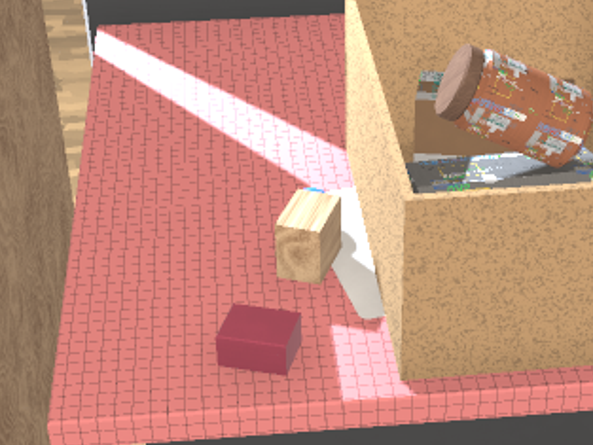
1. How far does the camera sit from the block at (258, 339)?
roughly 102.1 centimetres
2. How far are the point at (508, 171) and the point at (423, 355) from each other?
roughly 19.1 centimetres
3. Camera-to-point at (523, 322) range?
roughly 100.0 centimetres
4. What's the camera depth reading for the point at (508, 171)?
roughly 109.8 centimetres
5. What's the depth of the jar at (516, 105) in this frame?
roughly 104.6 centimetres
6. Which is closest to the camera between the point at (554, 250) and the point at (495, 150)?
the point at (554, 250)
